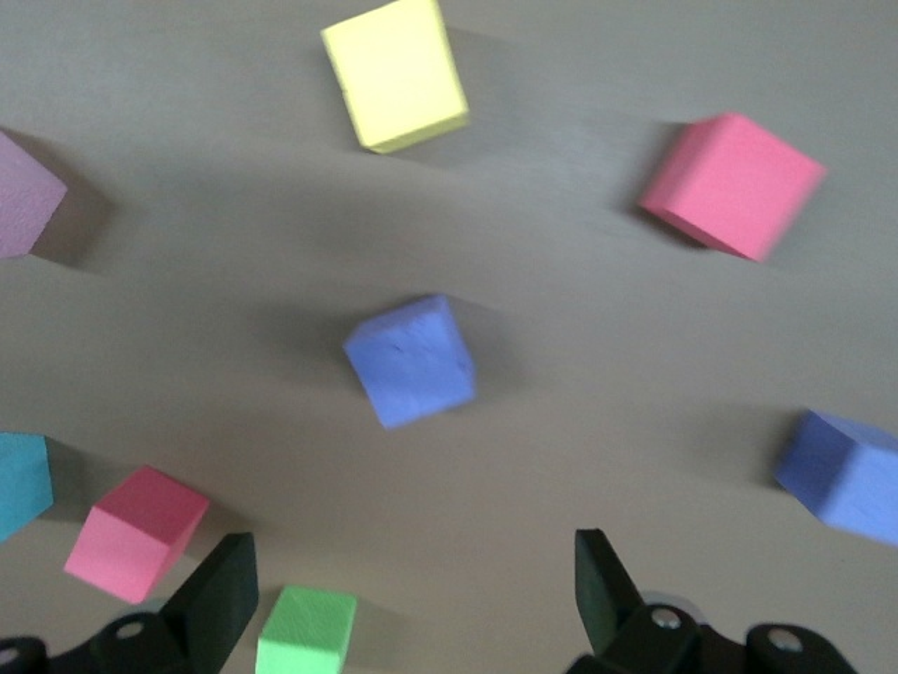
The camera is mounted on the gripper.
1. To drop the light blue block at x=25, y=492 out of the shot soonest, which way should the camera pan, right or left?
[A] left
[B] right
B
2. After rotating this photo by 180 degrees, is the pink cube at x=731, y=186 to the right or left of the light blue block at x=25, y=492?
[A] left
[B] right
A
